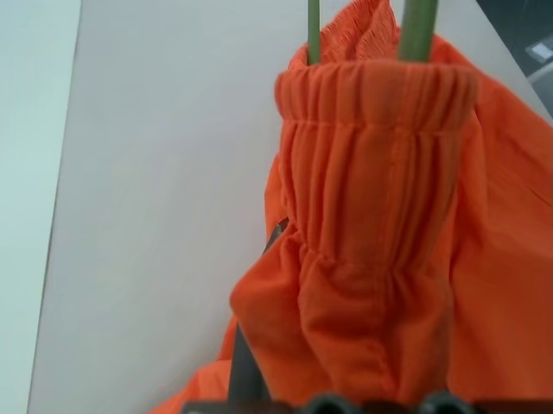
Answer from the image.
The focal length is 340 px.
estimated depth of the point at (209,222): 25.2cm
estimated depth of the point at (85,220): 27.8cm
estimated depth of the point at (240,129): 27.8cm
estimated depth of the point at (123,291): 24.9cm
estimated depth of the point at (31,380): 24.0cm
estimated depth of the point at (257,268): 8.1cm
